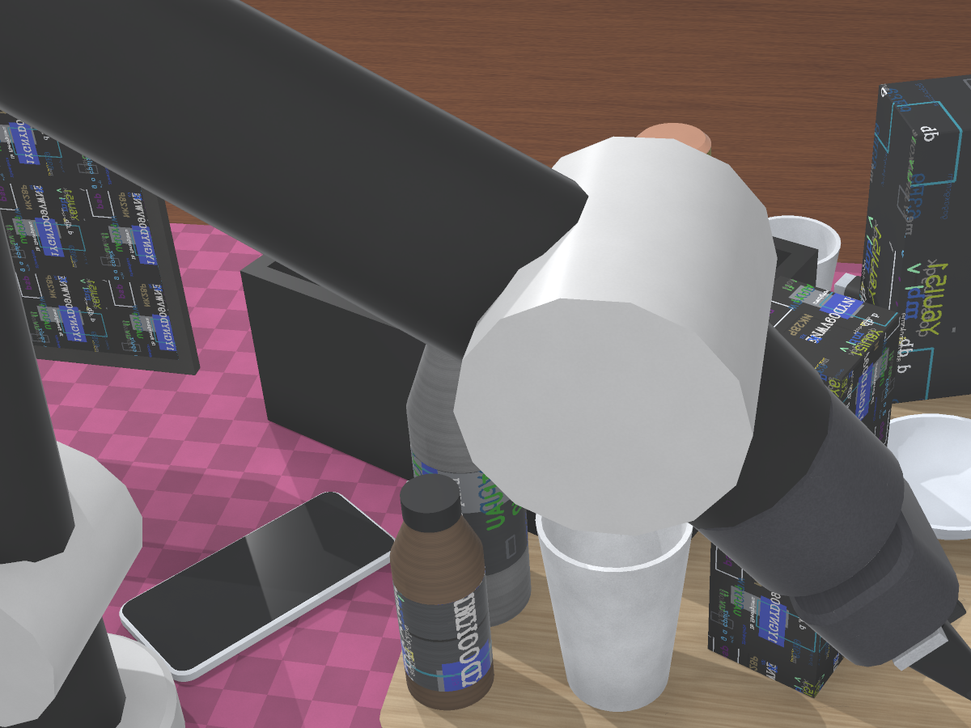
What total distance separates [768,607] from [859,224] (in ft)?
5.742

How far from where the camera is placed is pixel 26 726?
0.754 meters

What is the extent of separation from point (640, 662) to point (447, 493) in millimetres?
135

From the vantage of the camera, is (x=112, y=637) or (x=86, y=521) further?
(x=112, y=637)

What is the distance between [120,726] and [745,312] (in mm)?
452

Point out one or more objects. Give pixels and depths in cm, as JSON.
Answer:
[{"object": "phone", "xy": [256, 585], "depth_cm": 90.8}, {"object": "bottle", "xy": [441, 597], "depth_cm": 78.1}]

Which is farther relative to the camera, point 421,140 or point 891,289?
point 891,289

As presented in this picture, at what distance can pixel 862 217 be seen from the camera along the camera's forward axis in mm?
2478

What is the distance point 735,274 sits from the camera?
497 millimetres

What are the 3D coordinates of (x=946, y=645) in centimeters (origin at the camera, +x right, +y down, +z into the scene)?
(17.2, 10.5, 58.0)

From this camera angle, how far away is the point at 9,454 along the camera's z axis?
0.666 metres

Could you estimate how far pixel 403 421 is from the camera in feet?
3.140

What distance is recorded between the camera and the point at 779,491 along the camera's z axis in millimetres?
526

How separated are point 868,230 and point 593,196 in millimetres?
550

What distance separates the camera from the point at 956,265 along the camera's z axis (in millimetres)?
958

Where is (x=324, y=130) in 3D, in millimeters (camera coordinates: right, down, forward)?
(-51, -75, 496)

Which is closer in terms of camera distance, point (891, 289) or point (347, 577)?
point (347, 577)

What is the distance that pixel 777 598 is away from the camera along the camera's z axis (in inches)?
31.39
